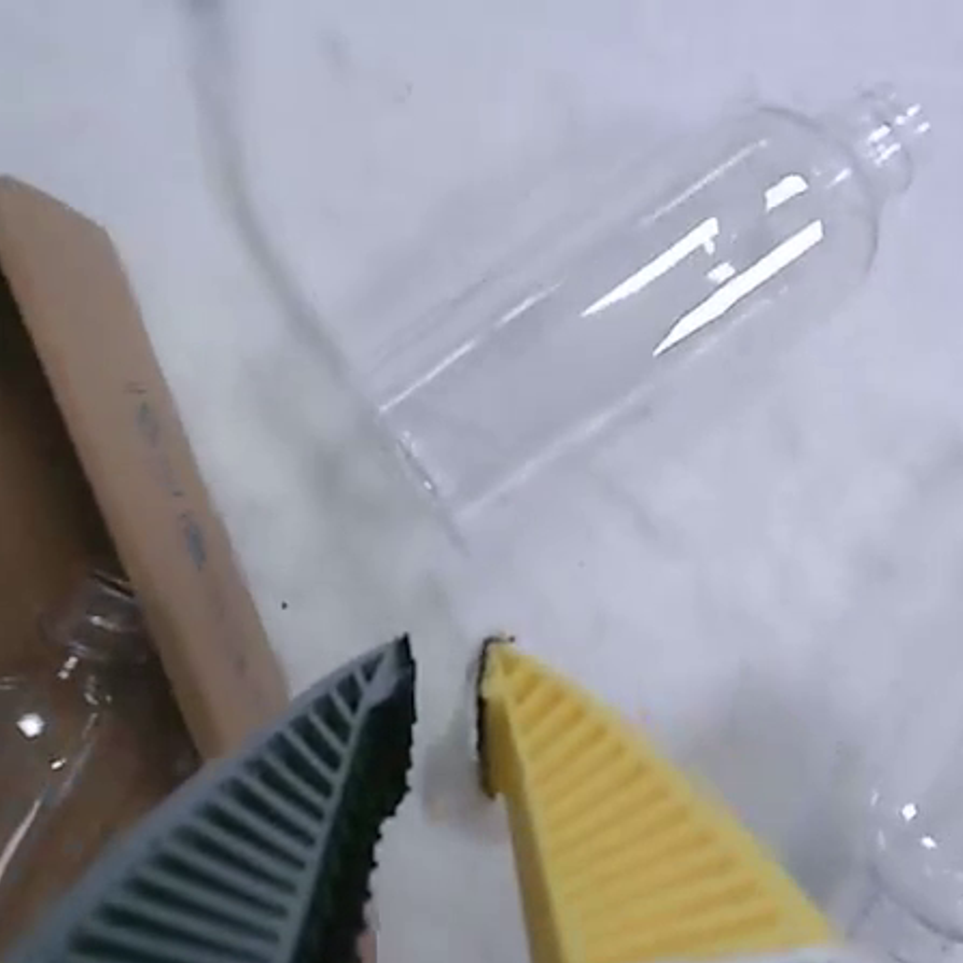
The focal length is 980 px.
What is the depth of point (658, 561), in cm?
18.1
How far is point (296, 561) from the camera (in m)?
0.175
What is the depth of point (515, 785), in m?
0.115
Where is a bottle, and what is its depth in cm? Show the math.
Position in the image: (748, 231)
Edges: (390, 431), (919, 137)
Apparent size = √((919 − 390)² + (431 − 137)²) = 605 px
Actual size ≈ 10.3 cm
Distance = focal length × actual size / apparent size = 980 × 10.3 / 605 = 16.7 cm
